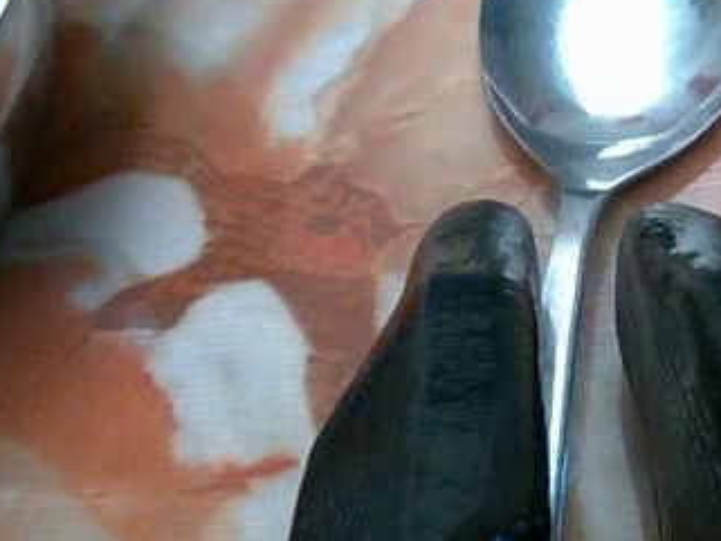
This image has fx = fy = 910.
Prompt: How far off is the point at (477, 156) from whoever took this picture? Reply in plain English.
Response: The point at (477, 156) is at a depth of 12.2cm.

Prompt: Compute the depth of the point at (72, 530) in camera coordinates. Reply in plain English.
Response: Along the camera's viewing axis, the point at (72, 530) is 11.0cm out.

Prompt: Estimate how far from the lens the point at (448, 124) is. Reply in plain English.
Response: Looking through the camera, the point at (448, 124) is about 12.3cm away.

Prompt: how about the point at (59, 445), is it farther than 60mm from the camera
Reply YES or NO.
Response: YES

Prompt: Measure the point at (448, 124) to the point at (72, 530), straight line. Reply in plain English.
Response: The Euclidean distance from the point at (448, 124) to the point at (72, 530) measures 6.9cm.

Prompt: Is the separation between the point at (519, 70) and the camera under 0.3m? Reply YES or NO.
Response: YES

